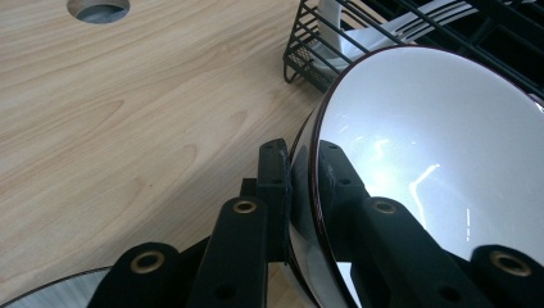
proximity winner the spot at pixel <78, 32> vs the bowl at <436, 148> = The bowl at <436, 148>
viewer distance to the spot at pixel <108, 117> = 0.198 meters
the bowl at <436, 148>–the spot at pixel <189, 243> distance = 0.165 meters
